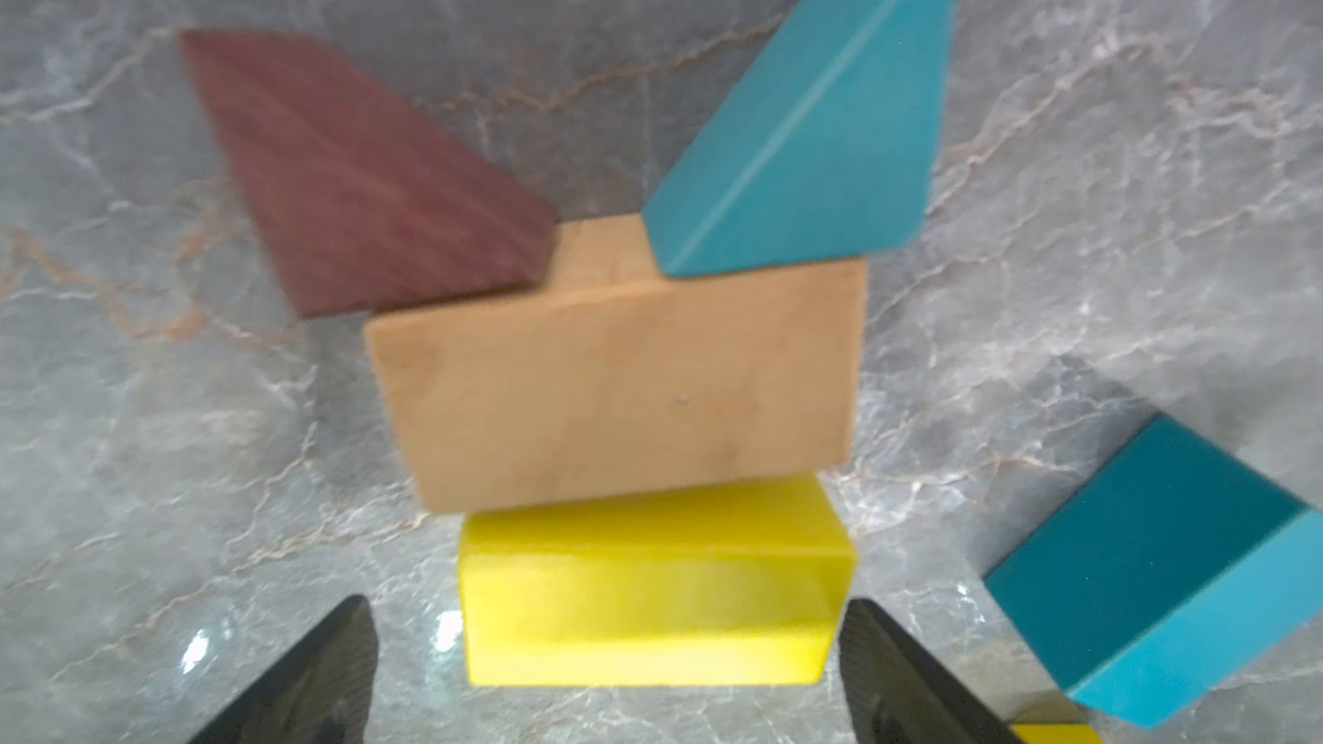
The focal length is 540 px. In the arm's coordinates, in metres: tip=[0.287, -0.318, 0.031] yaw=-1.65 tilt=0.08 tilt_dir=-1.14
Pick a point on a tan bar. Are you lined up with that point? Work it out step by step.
Tan bar: pixel (616, 380)
Spot straight below the gripper: (594, 538)
Error right in the image ≈ 0.001 m
Error up in the image ≈ 0.053 m
Image right, in the arm's axes = (cos(yaw), sin(yaw)) = (cos(-1.65), sin(-1.65)) = (-0.079, -0.997)
Image up, in the arm's axes = (-sin(yaw), cos(yaw)) = (0.997, -0.079)
Move = error right * image right + error up * image up = 0.001 * (-0.079, -0.997) + 0.053 * (0.997, -0.079) = (0.053, -0.005) m
Target = tip + move = (0.287, -0.318) + (0.053, -0.005) = (0.340, -0.323) m
Distance to move = sqrt(0.053^2 + (-0.005)^2) = 0.053 m
Lined up (within 0.02 m)? 0.053 >= 0.02, so no
